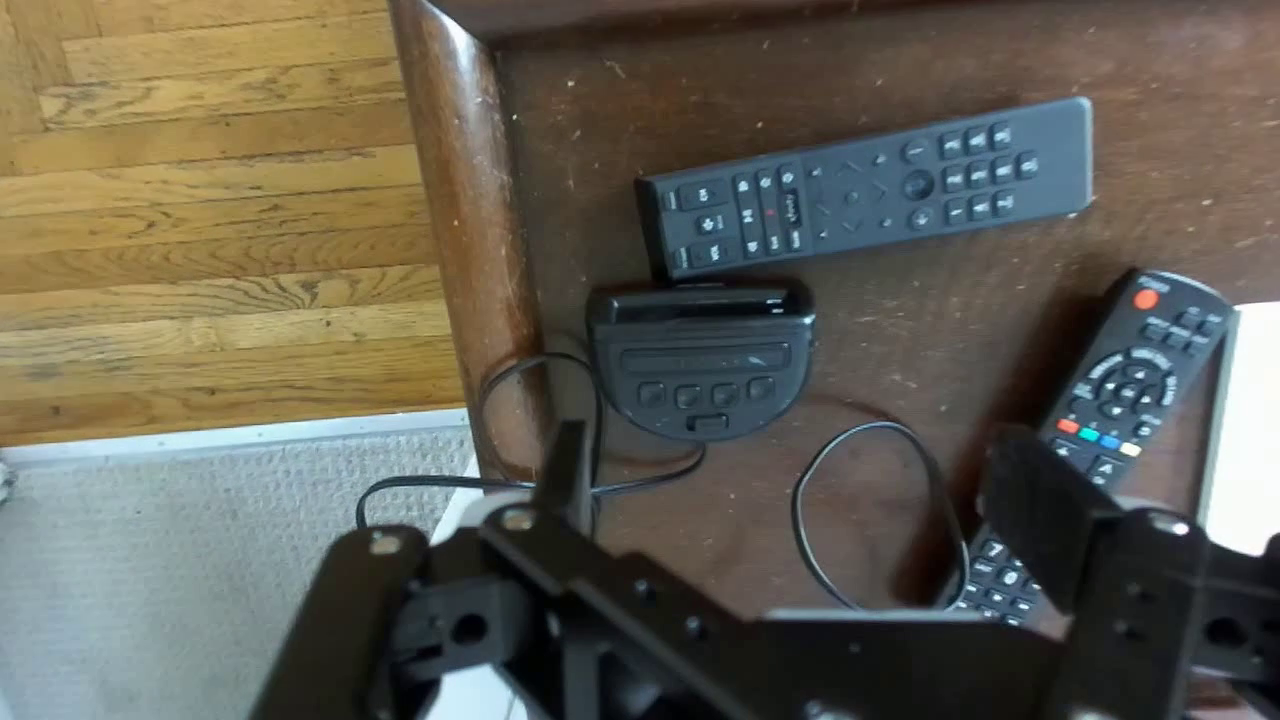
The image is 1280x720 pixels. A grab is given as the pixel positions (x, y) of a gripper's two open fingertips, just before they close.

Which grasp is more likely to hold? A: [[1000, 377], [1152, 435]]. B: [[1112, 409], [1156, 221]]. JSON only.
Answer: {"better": "A", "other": "finger_hits_object"}

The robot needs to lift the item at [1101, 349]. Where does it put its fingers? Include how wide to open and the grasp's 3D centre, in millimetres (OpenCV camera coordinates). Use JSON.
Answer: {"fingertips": [[1042, 294], [1222, 345]], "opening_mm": 89, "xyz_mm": [221, -19, 332]}

